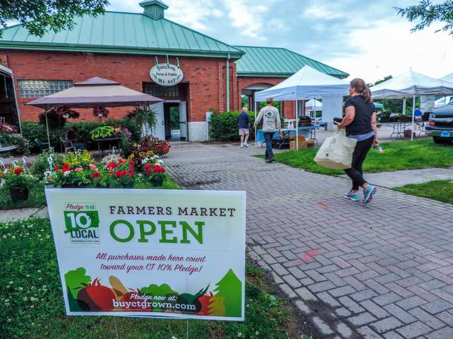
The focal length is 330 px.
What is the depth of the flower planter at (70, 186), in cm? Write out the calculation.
Endpoints: (62, 186), (79, 186)
Actual span ≈ 24.5 cm
Span in the image = 79 - 62 = 17 px
Distance from the camera = focal length * actual span / span in the image = 330 * 24.5 / 17 = 475.6 cm
